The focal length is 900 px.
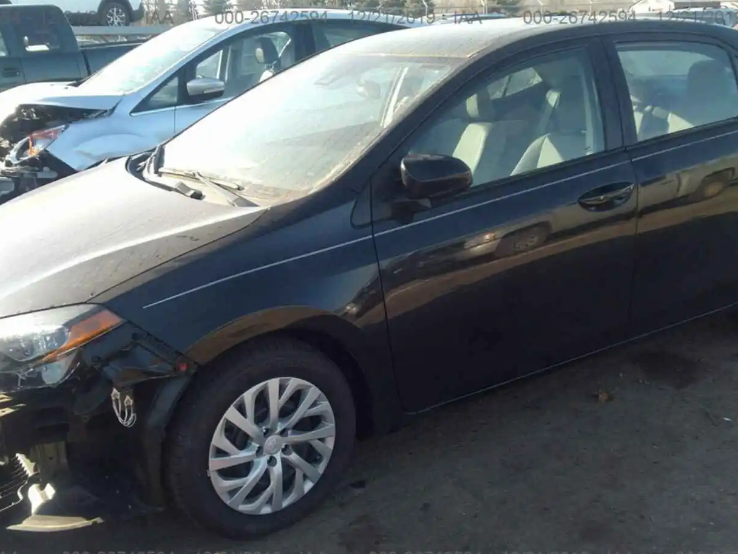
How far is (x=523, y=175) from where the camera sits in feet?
12.2

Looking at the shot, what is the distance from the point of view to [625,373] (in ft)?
15.2

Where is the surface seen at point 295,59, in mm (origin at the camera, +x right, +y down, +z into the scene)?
(-626, -1831, 7763)

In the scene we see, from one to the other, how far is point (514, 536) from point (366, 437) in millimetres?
703

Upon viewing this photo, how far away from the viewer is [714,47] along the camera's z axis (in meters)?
4.52

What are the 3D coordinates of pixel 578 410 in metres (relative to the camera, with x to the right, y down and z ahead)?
(0.99, 0.63, 4.25)

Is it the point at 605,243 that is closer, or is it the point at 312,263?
the point at 312,263

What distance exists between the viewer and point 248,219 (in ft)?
10.8

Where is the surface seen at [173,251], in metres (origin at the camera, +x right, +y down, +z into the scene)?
(-0.68, -0.09, 3.13)

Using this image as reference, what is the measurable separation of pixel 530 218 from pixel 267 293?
3.86 feet

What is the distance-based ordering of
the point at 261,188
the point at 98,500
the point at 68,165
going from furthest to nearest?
the point at 68,165
the point at 261,188
the point at 98,500

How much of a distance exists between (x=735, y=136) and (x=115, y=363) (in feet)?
10.2

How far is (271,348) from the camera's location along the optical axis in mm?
3158

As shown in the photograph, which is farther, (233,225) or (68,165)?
(68,165)

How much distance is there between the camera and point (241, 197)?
3.56 metres

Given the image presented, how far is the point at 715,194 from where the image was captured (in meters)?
4.24

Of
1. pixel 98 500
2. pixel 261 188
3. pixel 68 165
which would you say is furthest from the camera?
pixel 68 165

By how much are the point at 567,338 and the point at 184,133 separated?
211 centimetres

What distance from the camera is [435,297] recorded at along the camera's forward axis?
3457mm

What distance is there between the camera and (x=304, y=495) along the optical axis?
3337 millimetres

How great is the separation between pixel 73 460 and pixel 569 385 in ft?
8.32

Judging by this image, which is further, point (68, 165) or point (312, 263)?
point (68, 165)

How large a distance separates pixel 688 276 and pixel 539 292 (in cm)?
96
